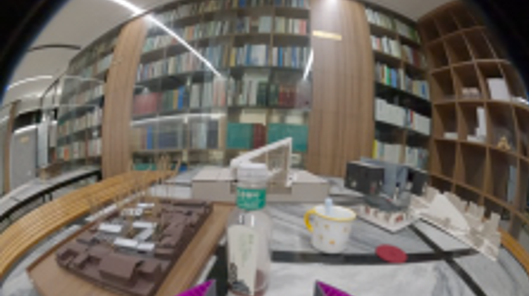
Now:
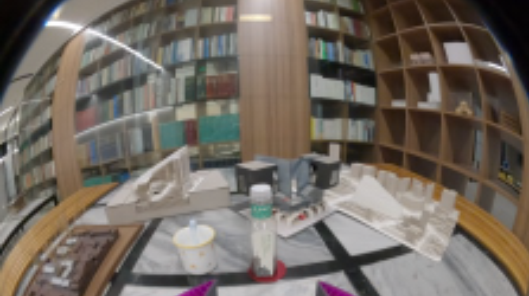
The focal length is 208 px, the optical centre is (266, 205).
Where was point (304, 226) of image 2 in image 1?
[402, 226]
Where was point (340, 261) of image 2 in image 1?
[438, 253]
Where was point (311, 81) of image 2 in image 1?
[377, 105]
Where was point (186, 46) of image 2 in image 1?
[260, 51]
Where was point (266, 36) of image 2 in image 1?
[338, 55]
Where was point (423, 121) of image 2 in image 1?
[470, 155]
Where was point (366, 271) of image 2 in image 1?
[458, 261]
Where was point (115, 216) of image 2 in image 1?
[202, 192]
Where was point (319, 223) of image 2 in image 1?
[411, 226]
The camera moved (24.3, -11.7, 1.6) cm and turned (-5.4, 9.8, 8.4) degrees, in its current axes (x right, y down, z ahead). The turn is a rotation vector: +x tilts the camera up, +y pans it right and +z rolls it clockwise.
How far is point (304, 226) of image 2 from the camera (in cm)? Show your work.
Match in image 1: (402, 226)
Lens distortion: too large to triangulate
Depth ≈ 65.8 cm
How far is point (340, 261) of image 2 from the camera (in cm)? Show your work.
Match in image 1: (438, 253)
Lens distortion: too large to triangulate
Depth ≈ 49.5 cm
